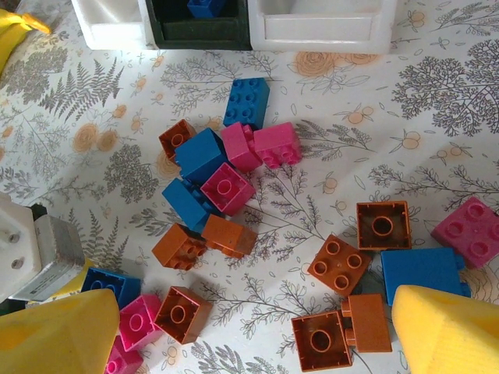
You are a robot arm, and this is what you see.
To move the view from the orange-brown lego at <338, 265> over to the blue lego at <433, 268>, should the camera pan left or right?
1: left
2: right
2
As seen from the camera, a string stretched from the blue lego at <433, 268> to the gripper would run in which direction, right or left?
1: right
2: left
2
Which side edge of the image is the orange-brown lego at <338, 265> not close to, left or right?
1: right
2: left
2
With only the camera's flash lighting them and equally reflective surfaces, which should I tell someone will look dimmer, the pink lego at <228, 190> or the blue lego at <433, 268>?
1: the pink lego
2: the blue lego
1
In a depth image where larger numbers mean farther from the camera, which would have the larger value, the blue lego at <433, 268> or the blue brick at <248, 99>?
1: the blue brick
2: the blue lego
1
